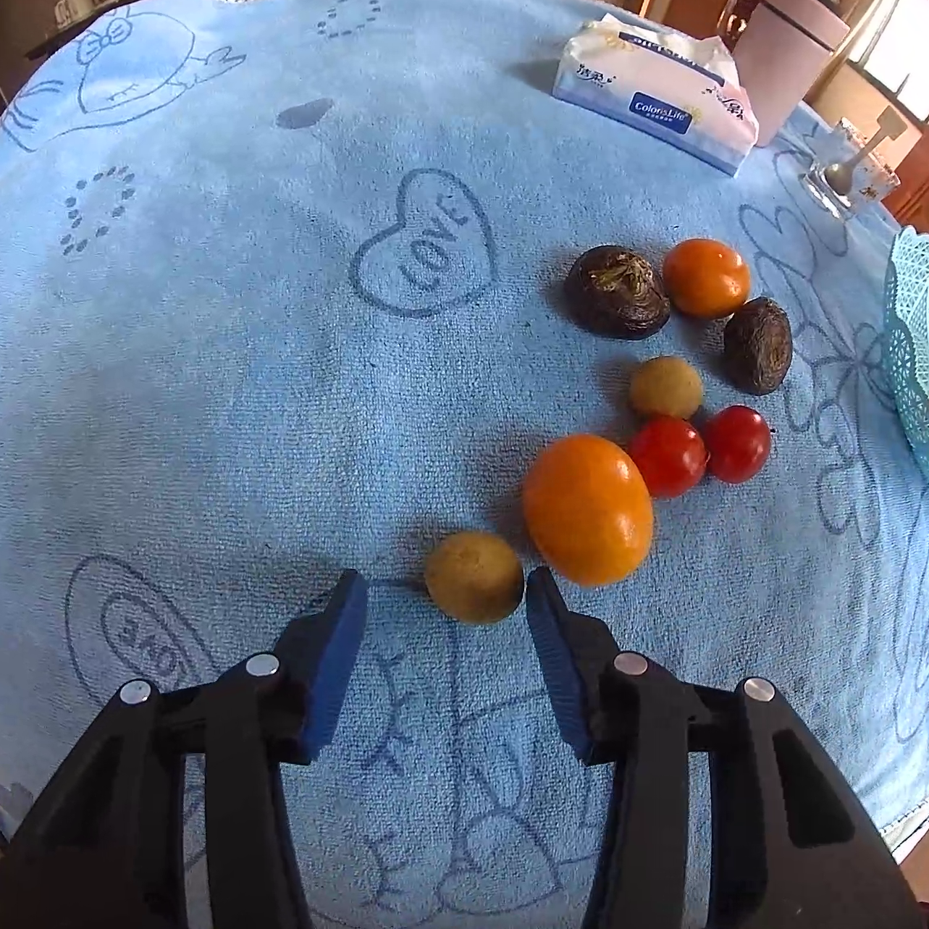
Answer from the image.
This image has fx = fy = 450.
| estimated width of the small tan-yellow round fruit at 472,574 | 1.1 inches. |
